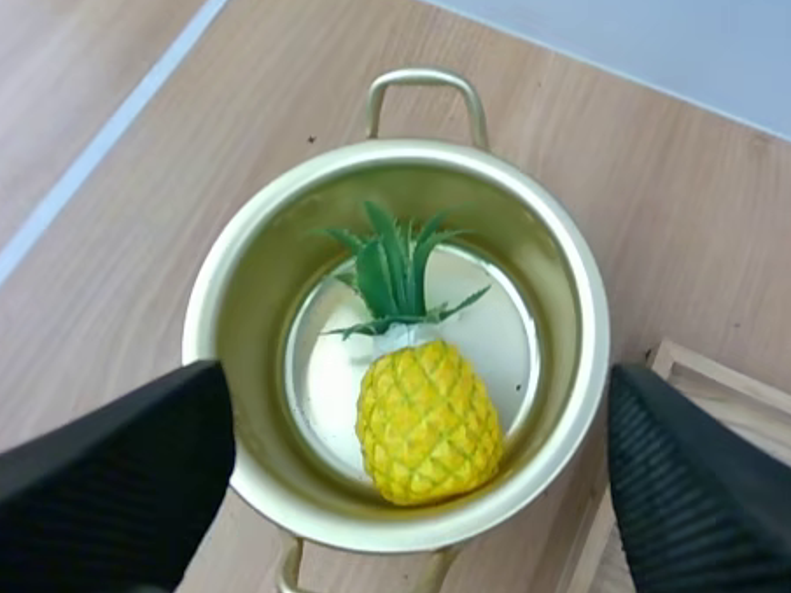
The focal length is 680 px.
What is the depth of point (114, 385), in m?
0.328
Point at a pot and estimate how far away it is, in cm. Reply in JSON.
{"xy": [268, 298], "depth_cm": 30.8}
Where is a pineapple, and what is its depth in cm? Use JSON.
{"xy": [427, 424], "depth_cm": 26.1}
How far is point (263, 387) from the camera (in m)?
0.297
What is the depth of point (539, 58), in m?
0.419
